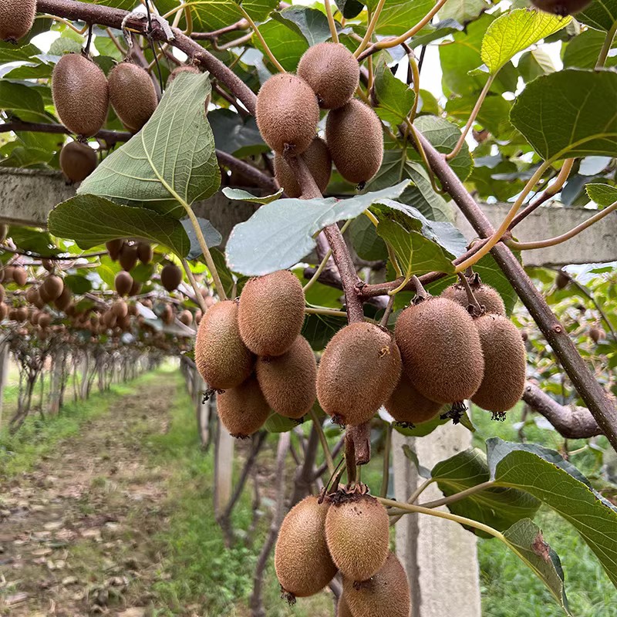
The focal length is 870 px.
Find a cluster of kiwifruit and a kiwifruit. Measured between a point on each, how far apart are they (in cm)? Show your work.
Cluster of kiwifruit: pixel (302, 119), depth ≈ 55.3 cm
Kiwifruit: pixel (304, 550), depth ≈ 51.6 cm
Gap across the image ≈ 26.4 cm
Depth gap = 55.3 − 51.6 = 3.7 cm
Distance = √(gap across the image² + depth gap²) = √(26.4² + 3.7²) = 26.7 cm
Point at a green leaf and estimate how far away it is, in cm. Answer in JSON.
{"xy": [163, 156], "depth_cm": 61.0}
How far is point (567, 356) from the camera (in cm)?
56.5
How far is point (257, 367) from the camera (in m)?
0.549
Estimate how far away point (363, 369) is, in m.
0.484
